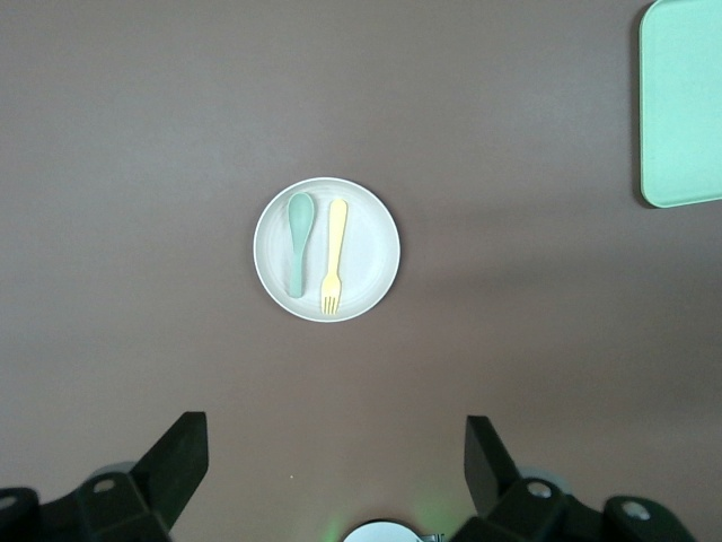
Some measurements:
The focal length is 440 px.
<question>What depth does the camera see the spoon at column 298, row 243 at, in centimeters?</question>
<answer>59.6 cm</answer>
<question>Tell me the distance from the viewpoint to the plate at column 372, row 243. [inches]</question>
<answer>23.6 in</answer>
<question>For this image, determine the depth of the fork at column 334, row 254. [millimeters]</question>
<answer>600 mm</answer>
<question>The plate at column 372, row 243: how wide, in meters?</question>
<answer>0.199 m</answer>
